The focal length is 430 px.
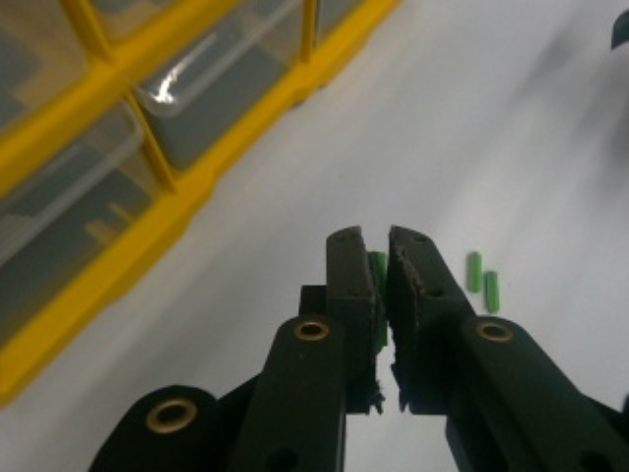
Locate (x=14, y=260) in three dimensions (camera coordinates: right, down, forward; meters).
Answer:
(-0.116, 0.010, 0.170)

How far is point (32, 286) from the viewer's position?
0.621 feet

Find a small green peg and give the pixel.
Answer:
(378,268)

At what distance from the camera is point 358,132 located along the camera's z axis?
29.4 cm

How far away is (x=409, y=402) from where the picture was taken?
0.266 feet

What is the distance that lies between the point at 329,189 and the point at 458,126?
11.0cm

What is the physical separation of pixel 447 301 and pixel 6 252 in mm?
151

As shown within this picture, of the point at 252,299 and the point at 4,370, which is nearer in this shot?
the point at 4,370

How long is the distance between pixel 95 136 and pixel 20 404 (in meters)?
0.149

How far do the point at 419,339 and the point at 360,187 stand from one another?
20.5cm

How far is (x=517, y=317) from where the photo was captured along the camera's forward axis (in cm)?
24.8

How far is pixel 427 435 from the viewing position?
22.1cm

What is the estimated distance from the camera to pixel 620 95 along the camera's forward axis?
1.058ft

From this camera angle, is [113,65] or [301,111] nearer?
[113,65]

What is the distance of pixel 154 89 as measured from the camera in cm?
16.8

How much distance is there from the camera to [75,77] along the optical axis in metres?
0.142

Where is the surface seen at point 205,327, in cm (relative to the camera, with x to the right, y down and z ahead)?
(-5.9, 5.0, 23.6)

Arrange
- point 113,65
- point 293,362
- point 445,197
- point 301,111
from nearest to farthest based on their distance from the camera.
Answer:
point 293,362, point 113,65, point 445,197, point 301,111
